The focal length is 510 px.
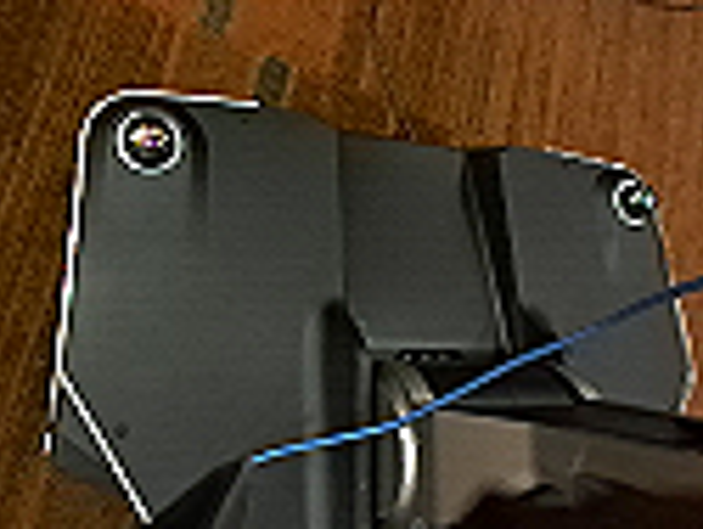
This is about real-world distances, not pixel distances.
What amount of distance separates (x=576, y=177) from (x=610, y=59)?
25.61 inches

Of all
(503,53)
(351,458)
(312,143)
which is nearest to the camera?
(351,458)

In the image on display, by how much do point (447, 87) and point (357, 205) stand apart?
0.48 meters

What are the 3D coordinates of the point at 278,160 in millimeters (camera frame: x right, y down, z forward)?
(-67, -95, 464)

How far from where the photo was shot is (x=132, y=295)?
39.3 centimetres

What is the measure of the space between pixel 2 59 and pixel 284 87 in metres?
0.38

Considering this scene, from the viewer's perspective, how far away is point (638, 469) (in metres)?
0.21

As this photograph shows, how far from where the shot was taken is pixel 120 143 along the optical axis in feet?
1.35

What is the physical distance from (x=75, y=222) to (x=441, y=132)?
0.66 m

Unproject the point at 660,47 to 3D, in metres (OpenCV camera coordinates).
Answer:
(0.660, -0.464, 1.126)

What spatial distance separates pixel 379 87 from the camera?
846mm

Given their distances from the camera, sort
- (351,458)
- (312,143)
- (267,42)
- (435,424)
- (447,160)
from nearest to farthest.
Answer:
(435,424) < (351,458) < (312,143) < (447,160) < (267,42)

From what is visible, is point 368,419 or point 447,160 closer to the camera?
point 368,419

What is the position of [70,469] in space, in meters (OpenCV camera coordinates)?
(-0.216, 0.158, 0.382)

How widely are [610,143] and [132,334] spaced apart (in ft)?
3.27

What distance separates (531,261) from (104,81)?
1.945 feet

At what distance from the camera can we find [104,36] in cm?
67.9

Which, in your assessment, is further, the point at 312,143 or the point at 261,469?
the point at 312,143

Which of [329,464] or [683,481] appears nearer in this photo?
[683,481]

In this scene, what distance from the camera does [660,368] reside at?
60.0 cm

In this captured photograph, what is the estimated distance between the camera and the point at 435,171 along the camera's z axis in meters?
0.58

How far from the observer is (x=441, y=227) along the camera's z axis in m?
0.56

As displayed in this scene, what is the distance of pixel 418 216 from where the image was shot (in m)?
0.55
